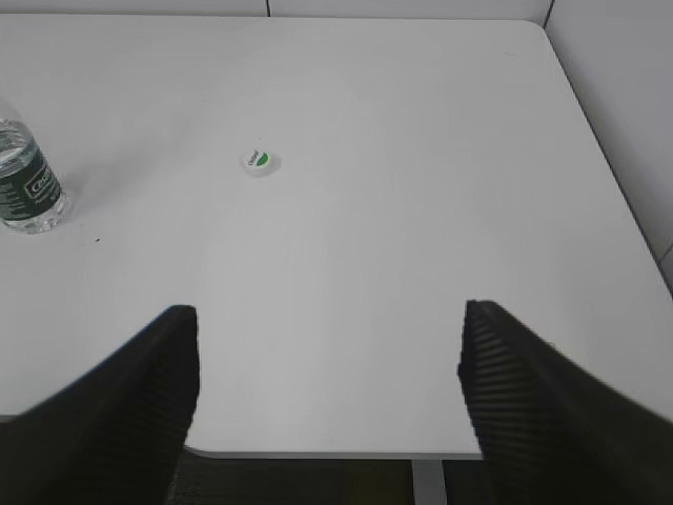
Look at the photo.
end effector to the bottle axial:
13in
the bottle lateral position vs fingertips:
10in left
